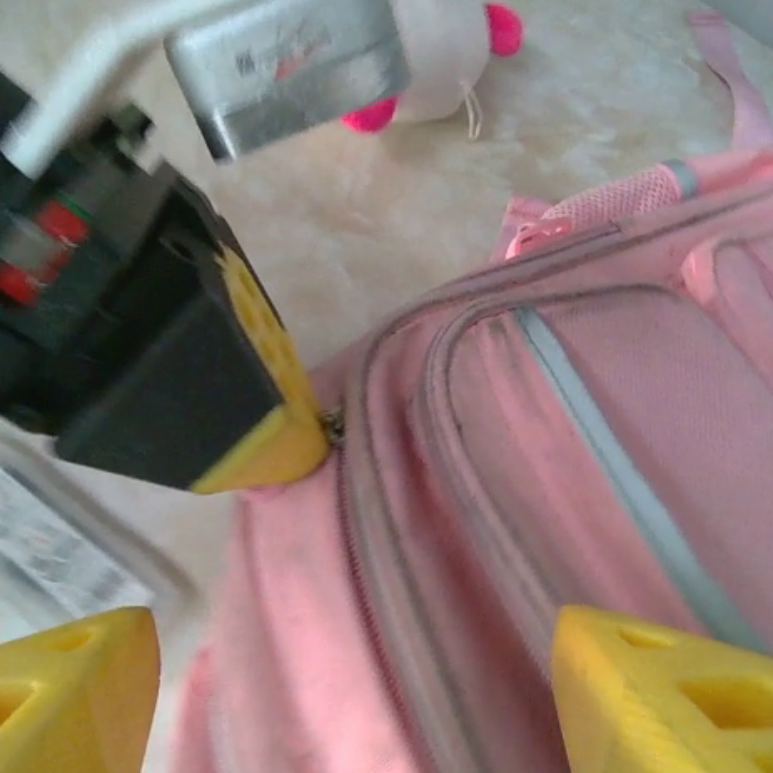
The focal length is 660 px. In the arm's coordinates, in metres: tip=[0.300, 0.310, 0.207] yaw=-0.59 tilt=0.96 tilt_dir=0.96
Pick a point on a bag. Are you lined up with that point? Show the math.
Bag: pixel (495, 456)
Spot straight below the gripper: (344, 696)
Offset right in the picture ≈ 0.041 m
Offset up in the picture ≈ 0.059 m
Picture right, in the arm's axes = (cos(yaw), sin(yaw)) = (cos(-0.59), sin(-0.59)) = (0.831, -0.556)
Picture up, in the arm's axes = (-sin(yaw), cos(yaw)) = (0.556, 0.831)
Move = offset right × picture right + offset up × picture up = 0.041 × (0.831, -0.556) + 0.059 × (0.556, 0.831) = (0.067, 0.026) m
Goal = tip + move = (0.300, 0.310) + (0.067, 0.026) = (0.367, 0.336) m
Distance to move = √(0.067² + 0.026²) = 0.072 m
Lined up (within 0.02 m)? 0.072 ≥ 0.02, so no
